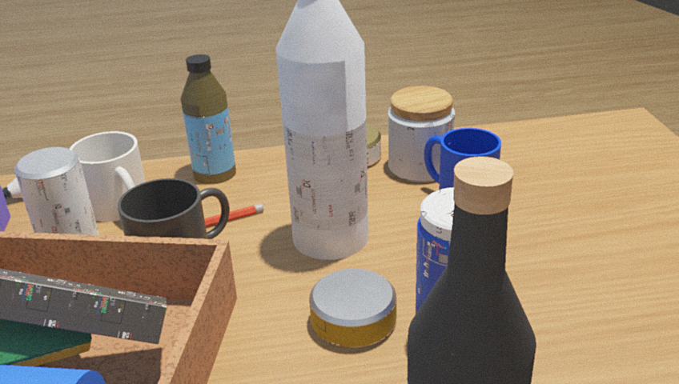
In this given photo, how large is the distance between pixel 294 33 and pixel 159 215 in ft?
0.870

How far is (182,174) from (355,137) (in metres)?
0.332

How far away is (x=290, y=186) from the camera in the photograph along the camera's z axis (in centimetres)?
79.7

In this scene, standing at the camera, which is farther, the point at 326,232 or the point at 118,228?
the point at 118,228

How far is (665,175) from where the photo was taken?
3.088 feet

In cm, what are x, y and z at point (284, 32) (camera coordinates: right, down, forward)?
(-5.3, -15.6, 71.8)

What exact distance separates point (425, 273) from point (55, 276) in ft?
1.286

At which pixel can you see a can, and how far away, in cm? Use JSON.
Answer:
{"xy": [55, 192], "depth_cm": 77.2}

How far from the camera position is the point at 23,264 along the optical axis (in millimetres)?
765

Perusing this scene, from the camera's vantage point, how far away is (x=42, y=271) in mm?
767

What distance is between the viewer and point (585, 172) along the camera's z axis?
3.135 ft

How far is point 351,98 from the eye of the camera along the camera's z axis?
72.7 centimetres

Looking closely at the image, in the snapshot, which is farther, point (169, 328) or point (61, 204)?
point (61, 204)

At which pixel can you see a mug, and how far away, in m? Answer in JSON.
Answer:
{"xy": [109, 173], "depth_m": 0.868}

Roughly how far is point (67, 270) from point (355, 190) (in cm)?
31.1

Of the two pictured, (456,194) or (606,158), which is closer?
(456,194)

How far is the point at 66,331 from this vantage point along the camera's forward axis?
0.648 meters

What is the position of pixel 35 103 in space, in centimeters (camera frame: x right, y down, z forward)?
(-123.9, -36.1, 300.3)

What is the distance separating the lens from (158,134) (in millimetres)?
2727
